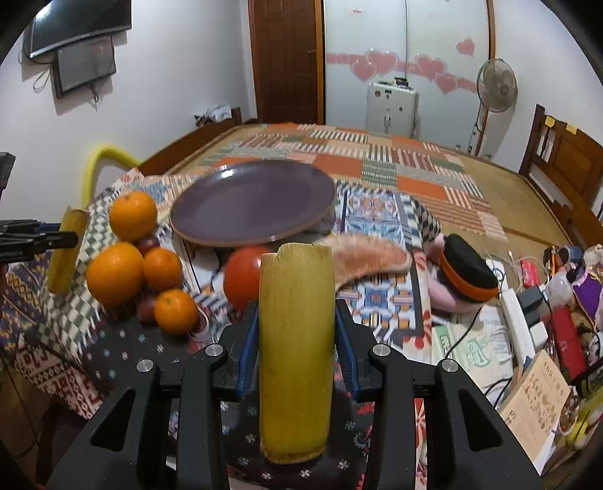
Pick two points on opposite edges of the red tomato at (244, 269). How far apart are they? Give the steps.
True size ≈ 4.4 cm
Opposite edges: (235, 309), (249, 247)
Size in pixels = √((249 - 235)² + (309 - 247)²) = 64 px
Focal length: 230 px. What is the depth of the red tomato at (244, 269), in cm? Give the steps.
Depth = focal length × true size / size in pixels = 230 × 4.4 / 64 = 15.8 cm
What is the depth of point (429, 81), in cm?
131.0
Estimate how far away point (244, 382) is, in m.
0.068
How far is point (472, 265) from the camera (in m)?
0.288
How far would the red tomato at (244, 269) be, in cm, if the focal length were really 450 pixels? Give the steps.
Depth = focal length × true size / size in pixels = 450 × 4.4 / 64 = 30.9 cm
